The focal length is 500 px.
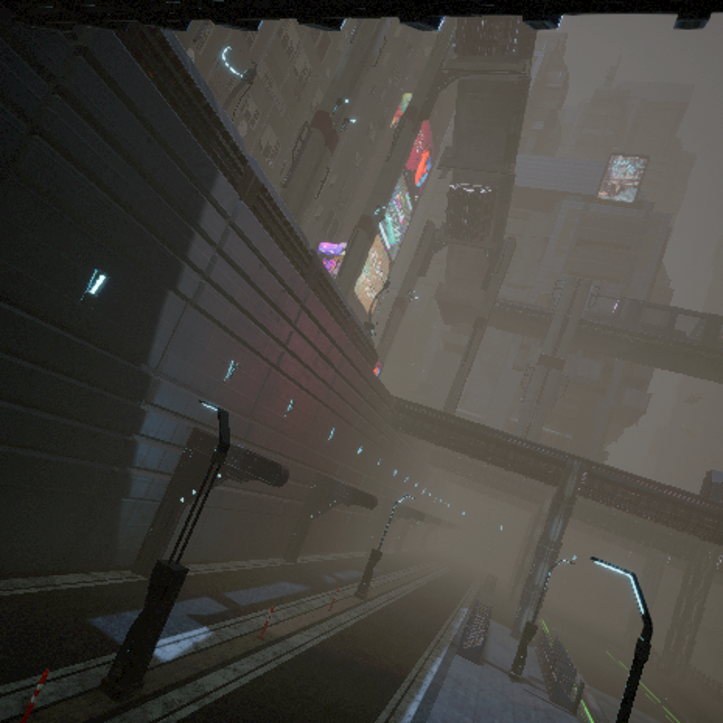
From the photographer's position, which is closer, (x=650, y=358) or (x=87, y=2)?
(x=87, y=2)

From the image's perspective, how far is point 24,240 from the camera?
379 inches

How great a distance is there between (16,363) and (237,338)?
775cm

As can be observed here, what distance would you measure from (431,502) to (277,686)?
2374 inches

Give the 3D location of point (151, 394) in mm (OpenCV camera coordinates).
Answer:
(-6093, 960, 13861)

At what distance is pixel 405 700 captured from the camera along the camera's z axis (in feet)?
47.0

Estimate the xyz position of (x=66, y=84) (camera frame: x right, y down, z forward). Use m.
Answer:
(-5.80, -5.41, 9.50)

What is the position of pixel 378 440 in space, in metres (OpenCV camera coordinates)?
(1.15, 5.87, 36.44)

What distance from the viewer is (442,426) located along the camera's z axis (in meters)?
36.8

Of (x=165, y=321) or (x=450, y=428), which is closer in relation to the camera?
(x=165, y=321)

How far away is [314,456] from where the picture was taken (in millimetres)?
26151

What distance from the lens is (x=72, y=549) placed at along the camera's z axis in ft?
42.1

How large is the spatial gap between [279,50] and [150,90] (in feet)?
80.9

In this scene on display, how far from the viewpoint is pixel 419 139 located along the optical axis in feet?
179

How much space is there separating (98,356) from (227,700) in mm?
8395

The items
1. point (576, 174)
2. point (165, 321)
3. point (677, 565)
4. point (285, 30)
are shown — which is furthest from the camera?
point (576, 174)

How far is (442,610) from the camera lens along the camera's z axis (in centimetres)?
3076

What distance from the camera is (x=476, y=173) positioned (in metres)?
43.5

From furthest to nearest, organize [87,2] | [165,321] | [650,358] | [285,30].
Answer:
[650,358] → [285,30] → [165,321] → [87,2]

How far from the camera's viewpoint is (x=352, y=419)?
29.8 m

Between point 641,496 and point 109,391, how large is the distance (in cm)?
3171

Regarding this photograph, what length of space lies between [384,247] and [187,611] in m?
45.9

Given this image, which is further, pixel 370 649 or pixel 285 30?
pixel 285 30
